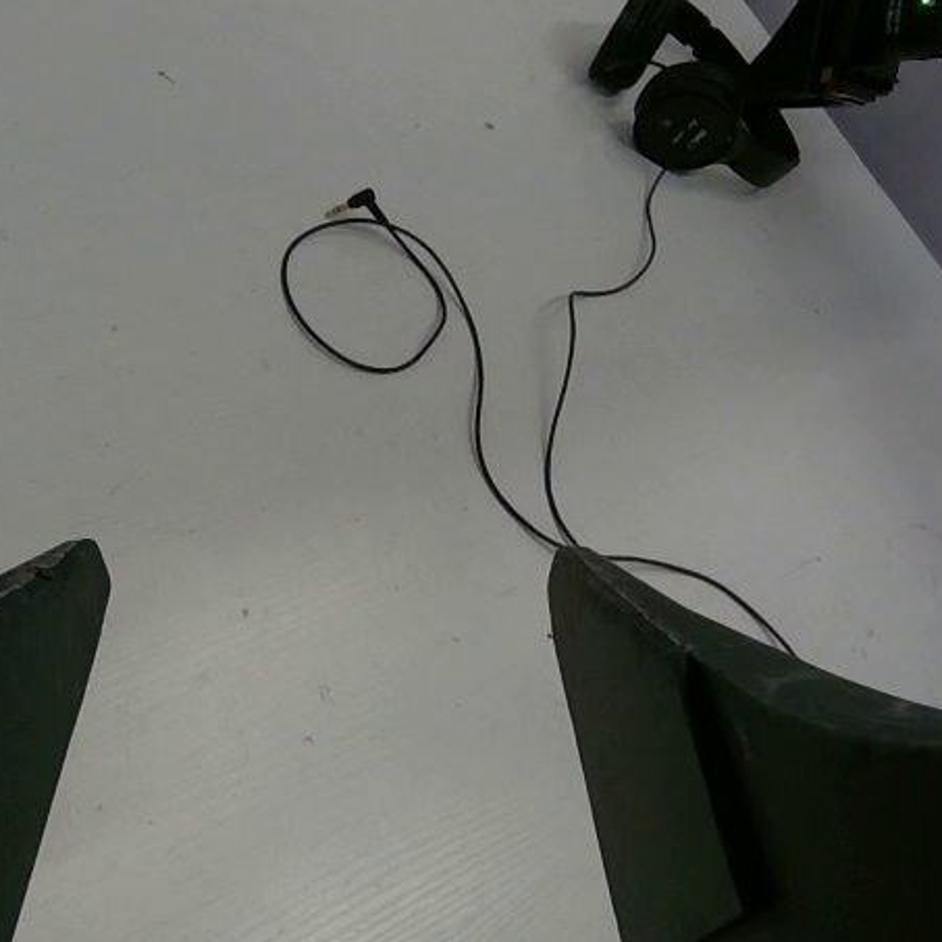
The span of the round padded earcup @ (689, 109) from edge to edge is 6.5 cm.
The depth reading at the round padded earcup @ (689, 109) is 52.9 cm.
